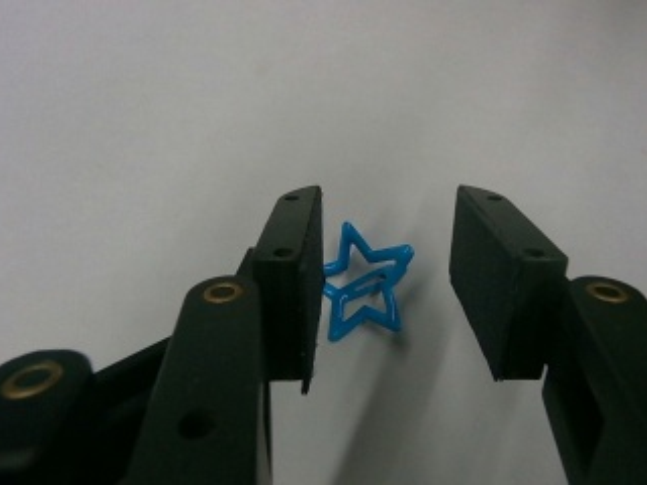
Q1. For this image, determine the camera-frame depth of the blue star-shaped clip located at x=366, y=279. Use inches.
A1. About 4.8 inches.

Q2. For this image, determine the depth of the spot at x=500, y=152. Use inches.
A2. About 5.3 inches.

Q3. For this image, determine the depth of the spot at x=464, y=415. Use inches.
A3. About 4.3 inches.

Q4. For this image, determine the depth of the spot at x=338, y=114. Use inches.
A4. About 5.7 inches.

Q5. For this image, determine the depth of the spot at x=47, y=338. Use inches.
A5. About 5.0 inches.

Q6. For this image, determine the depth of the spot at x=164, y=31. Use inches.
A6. About 6.4 inches.

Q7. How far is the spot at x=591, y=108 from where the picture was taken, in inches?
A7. About 5.4 inches.

